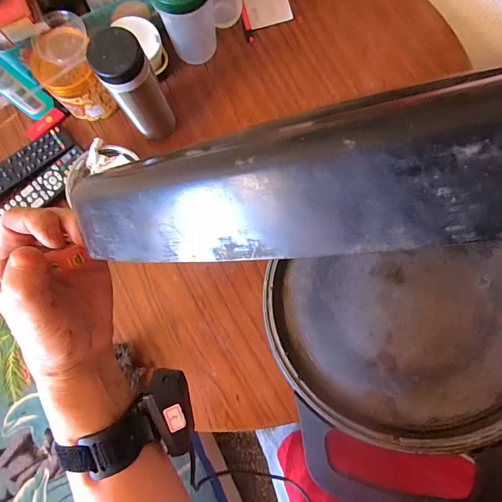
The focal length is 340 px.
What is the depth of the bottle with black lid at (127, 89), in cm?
49.0
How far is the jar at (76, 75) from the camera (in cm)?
54.0
